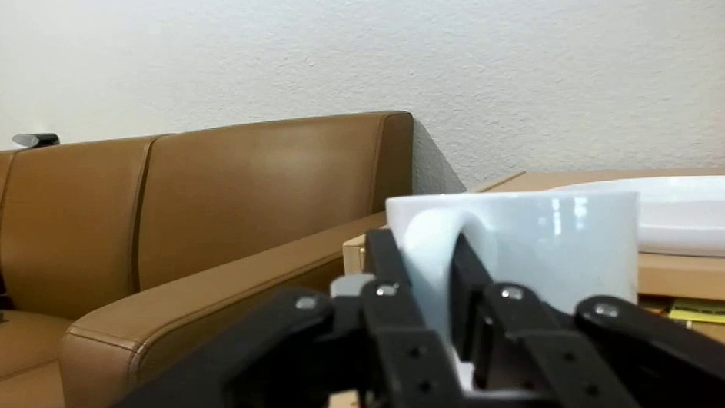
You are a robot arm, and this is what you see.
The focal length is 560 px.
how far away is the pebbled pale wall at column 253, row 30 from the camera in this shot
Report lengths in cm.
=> 118.9
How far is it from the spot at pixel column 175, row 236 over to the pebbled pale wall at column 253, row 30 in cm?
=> 46.7
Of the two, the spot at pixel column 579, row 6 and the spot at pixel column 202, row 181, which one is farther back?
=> spot at pixel column 202, row 181
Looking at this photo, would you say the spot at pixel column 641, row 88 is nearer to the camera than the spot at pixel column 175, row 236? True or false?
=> True.
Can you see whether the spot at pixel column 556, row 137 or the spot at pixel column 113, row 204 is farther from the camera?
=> spot at pixel column 113, row 204
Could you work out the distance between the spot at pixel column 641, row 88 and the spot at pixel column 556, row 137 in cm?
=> 13.9
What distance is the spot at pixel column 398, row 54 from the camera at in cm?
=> 105.1
